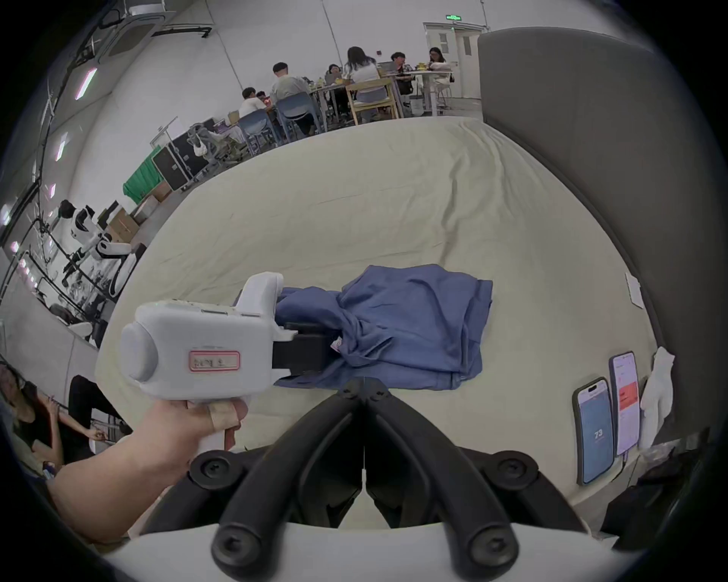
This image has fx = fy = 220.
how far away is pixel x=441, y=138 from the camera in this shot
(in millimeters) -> 655 millimeters.
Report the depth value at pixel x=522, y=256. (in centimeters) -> 31.6 centimeters.
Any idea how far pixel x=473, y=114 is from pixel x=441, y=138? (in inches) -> 145.1 inches.
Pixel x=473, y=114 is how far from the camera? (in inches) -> 105.2 inches.
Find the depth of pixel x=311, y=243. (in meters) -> 0.440 meters.
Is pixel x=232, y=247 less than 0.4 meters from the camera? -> No.
